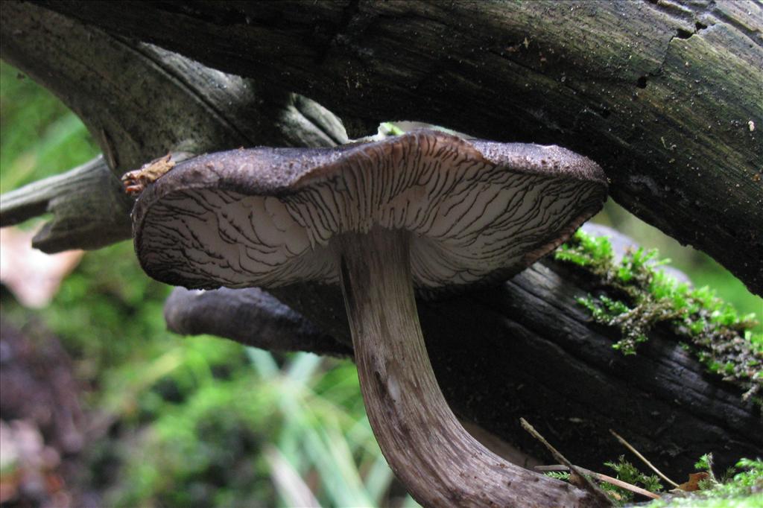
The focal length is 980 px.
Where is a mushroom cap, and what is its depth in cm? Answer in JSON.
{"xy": [361, 195], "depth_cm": 17.7}
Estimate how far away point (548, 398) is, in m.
0.224
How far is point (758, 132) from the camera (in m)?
0.189
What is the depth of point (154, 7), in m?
0.192
